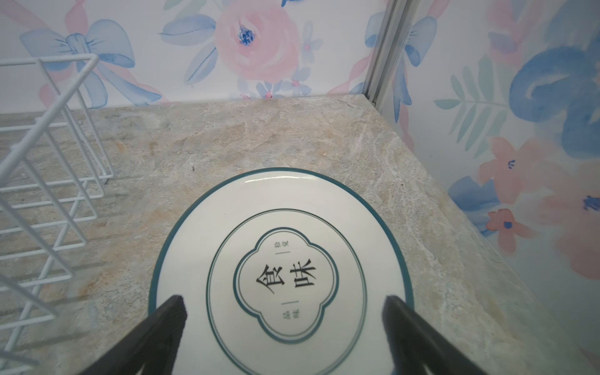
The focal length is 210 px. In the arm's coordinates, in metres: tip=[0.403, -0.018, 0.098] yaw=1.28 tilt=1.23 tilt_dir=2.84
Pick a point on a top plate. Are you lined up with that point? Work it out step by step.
Top plate: at (282, 261)
Where the gripper would land, going straight down: (279, 336)
Error right in the image ≈ 0.001 m
Error up in the image ≈ 0.047 m
Image right, in the arm's axes = (cos(yaw), sin(yaw)) = (cos(1.28), sin(1.28)) = (0.287, 0.958)
Image up, in the arm's axes = (-sin(yaw), cos(yaw)) = (-0.958, 0.287)
Move = error right × image right + error up × image up = 0.001 × (0.287, 0.958) + 0.047 × (-0.958, 0.287) = (-0.045, 0.014) m
New position = tip + move = (0.403, -0.018) + (-0.045, 0.014) = (0.358, -0.004) m
Distance to move = √((-0.045)² + 0.014²) = 0.047 m
Lined up (within 0.02 m)? 0.047 ≥ 0.02, so no
